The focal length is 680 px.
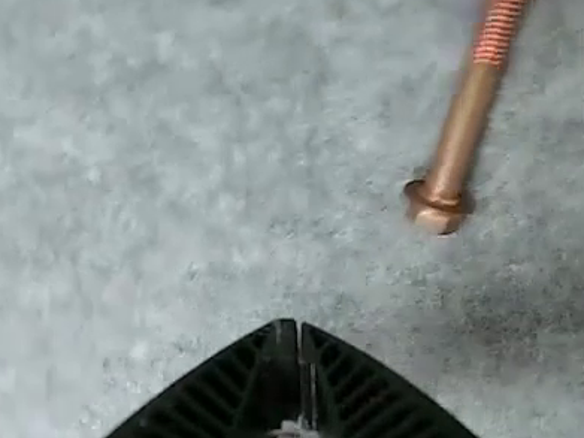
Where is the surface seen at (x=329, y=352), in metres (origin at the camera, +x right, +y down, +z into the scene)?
(0.006, 0.023, 0.116)

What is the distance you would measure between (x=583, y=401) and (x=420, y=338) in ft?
0.215

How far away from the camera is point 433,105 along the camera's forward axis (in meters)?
0.183

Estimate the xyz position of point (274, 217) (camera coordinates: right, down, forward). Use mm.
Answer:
(-5, 0, 204)

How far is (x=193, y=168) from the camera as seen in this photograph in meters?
0.198

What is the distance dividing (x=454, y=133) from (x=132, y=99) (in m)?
0.088

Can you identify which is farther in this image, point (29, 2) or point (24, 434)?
point (24, 434)

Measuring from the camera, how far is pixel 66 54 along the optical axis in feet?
0.602

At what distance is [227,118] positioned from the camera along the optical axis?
0.621 feet

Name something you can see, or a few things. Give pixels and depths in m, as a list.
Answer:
- loose copper bolt (469,96): 0.177 m
- grey carpet (90,59): 0.184 m

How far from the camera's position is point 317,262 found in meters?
0.212

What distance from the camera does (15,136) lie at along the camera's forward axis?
7.76 inches

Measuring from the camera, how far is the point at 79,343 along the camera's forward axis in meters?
0.235

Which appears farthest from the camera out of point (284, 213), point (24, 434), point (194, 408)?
point (24, 434)

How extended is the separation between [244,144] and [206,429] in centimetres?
10.6

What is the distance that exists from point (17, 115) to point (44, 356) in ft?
0.292

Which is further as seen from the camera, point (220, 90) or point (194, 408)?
point (220, 90)

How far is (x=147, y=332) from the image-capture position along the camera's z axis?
0.231 metres
